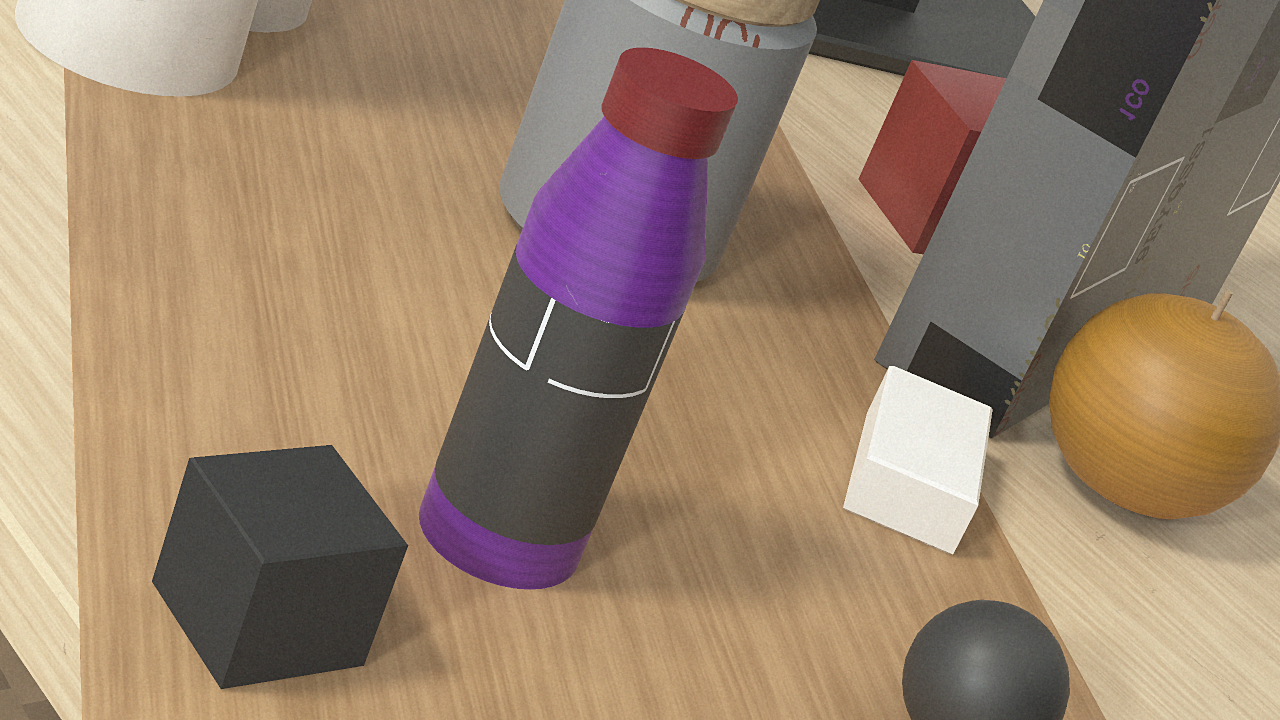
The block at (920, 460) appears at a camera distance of 681 mm.
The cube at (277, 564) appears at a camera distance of 507 mm.
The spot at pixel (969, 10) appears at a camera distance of 1085 mm.
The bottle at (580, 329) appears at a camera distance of 554 mm.
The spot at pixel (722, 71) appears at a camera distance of 709 mm.
